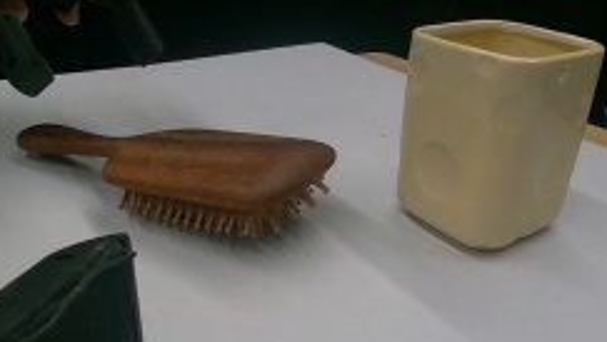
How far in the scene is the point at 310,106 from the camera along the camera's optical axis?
0.52 meters

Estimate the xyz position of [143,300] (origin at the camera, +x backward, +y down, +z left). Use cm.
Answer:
(-26.1, 6.2, 7.5)

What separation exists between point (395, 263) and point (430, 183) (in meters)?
0.05

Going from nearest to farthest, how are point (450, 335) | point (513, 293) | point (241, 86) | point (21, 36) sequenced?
point (450, 335), point (513, 293), point (21, 36), point (241, 86)

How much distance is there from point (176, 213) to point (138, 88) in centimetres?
27.3

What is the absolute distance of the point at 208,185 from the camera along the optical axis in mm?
278

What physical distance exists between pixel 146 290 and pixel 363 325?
0.11 metres

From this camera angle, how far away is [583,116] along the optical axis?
278mm

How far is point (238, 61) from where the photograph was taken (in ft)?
2.13

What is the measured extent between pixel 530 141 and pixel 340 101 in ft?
0.93

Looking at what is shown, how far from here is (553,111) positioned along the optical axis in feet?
0.85

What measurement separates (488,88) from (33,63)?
0.24 meters

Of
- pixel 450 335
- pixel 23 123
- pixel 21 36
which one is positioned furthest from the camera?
pixel 23 123

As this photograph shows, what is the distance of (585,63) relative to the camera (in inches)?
10.23

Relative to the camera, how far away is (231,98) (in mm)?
531

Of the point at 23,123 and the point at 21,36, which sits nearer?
the point at 21,36

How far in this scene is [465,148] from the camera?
272 mm

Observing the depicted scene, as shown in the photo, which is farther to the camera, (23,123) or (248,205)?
(23,123)

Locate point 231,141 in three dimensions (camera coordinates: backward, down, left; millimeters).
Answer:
(-315, -16, 40)

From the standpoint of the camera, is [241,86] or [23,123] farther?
[241,86]

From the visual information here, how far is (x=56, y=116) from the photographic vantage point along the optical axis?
1.569 feet

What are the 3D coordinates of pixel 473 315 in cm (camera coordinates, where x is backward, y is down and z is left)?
(-24.7, 6.9, -8.1)

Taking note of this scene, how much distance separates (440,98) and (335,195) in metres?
0.11
